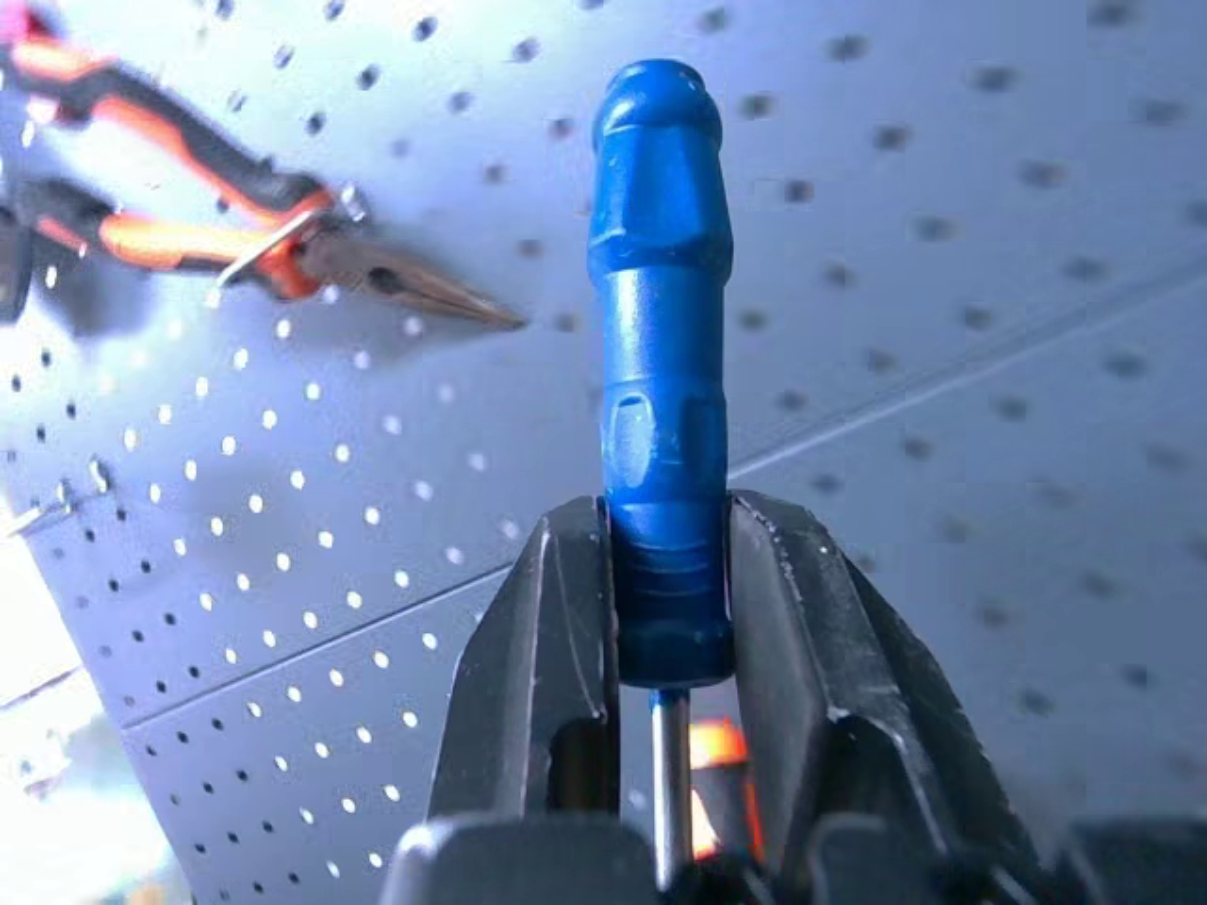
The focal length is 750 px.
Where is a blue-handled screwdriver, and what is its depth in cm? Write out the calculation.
Location: (659, 321)
Endpoints: (605, 472), (726, 471)
Apparent size = sqrt((726 - 605)**2 + (472 - 471)**2) = 121 px
True size ~ 1.6 cm
Depth = focal length * true size / apparent size = 750 * 1.6 / 121 = 9.9 cm
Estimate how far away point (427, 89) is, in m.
0.220
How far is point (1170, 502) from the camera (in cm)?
16.8
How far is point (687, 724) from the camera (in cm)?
9.5
